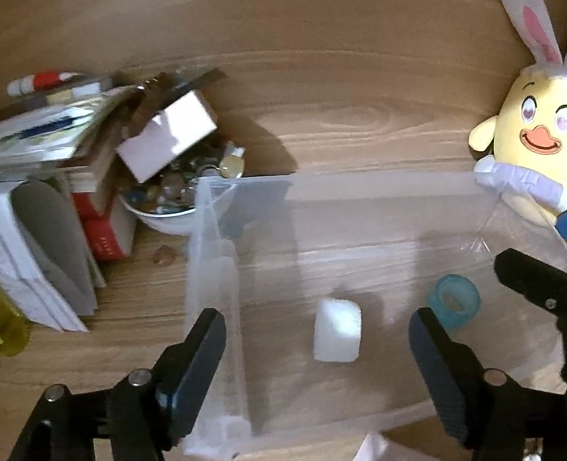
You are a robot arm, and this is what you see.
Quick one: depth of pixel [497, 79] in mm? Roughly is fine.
288
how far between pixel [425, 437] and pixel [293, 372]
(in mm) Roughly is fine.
98
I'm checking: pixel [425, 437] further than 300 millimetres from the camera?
no
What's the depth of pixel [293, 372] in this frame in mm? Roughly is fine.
194
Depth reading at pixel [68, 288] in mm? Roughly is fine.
184
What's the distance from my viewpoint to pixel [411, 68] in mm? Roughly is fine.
276
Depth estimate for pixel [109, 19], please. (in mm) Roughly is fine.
197
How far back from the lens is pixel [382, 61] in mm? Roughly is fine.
270
